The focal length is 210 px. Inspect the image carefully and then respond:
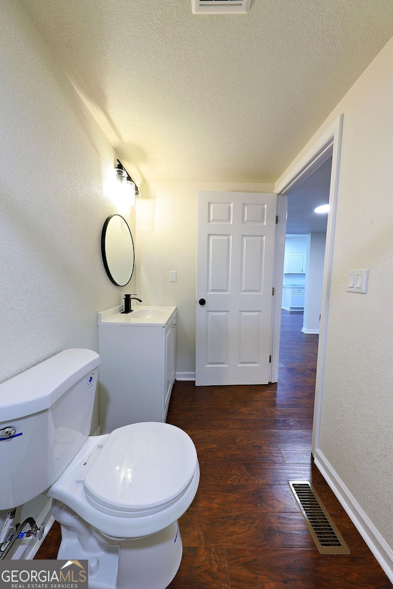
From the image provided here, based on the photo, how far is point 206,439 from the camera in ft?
4.84

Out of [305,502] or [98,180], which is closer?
[305,502]

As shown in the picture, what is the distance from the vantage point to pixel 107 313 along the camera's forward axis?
4.99 ft

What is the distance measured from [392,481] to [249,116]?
6.17 feet

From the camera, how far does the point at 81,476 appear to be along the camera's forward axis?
2.42 feet

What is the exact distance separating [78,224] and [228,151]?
1239 mm

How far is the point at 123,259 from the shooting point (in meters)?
1.84

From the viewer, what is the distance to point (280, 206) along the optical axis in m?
2.13

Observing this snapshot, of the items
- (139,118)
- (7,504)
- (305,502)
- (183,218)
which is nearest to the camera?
(7,504)

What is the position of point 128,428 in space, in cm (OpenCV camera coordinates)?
(-29, 57, 91)

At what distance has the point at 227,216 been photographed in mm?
2039

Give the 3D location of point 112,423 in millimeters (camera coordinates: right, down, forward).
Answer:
(-588, 900, 1488)

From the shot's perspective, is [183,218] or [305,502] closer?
[305,502]

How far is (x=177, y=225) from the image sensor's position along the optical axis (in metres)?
2.21

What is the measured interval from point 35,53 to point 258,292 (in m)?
2.02

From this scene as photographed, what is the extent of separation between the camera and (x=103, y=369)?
4.77 ft

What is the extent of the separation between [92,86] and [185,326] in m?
1.91

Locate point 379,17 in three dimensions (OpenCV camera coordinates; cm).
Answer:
(67, -101, 78)

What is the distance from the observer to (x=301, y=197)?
2.71 meters

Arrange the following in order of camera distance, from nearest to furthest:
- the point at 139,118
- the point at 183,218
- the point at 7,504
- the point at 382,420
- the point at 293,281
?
the point at 7,504 → the point at 382,420 → the point at 139,118 → the point at 183,218 → the point at 293,281

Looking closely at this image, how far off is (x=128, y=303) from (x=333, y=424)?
158cm

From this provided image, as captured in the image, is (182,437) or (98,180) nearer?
(182,437)

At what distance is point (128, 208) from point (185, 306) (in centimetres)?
110
